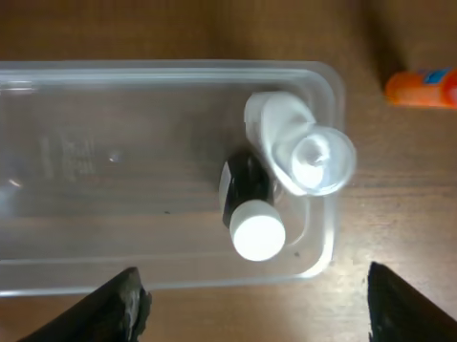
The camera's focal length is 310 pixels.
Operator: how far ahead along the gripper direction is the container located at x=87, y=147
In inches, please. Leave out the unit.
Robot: 6.9
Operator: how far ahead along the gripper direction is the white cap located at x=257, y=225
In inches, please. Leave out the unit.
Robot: 3.1
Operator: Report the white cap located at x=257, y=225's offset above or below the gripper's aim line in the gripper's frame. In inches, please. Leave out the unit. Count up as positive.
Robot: -1.3
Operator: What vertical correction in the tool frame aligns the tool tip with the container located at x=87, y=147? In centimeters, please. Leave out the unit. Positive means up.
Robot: -2.1
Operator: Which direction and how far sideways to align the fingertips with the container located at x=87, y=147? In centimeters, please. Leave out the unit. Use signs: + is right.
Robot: -13.4
